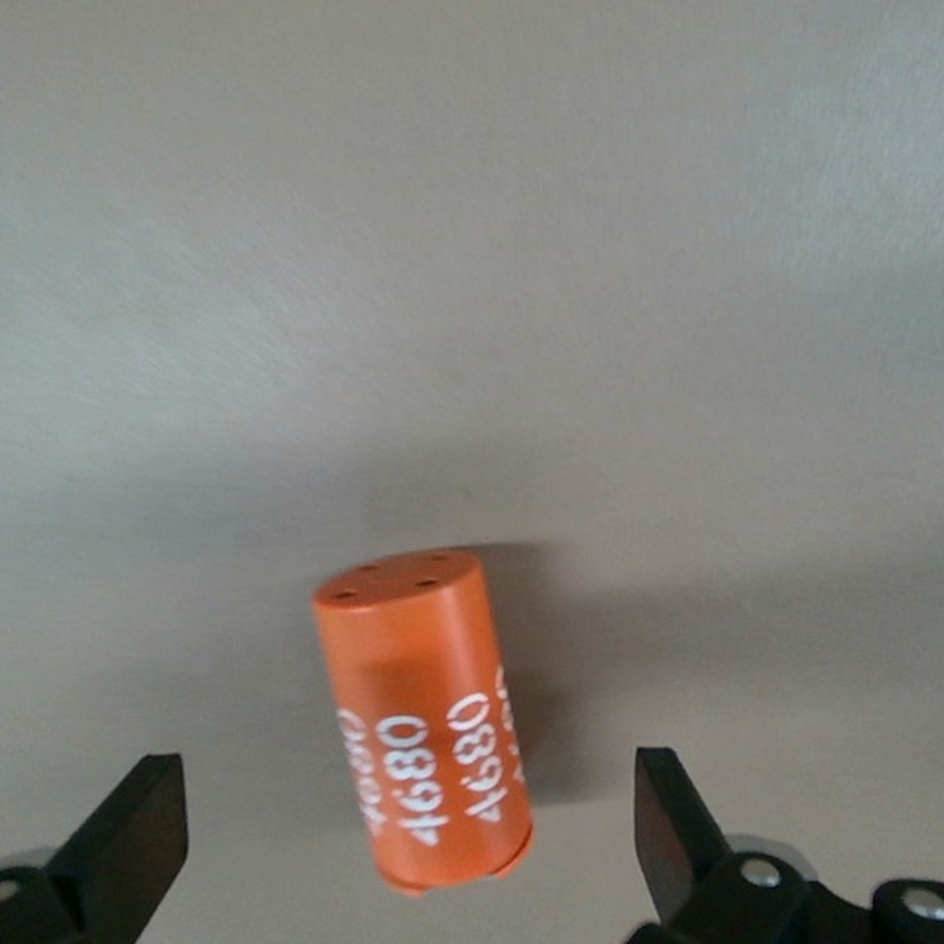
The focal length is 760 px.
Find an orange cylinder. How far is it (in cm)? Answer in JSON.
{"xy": [419, 730], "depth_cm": 19.1}
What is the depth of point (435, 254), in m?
0.204
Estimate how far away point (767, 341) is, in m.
0.193
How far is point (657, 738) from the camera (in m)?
0.220
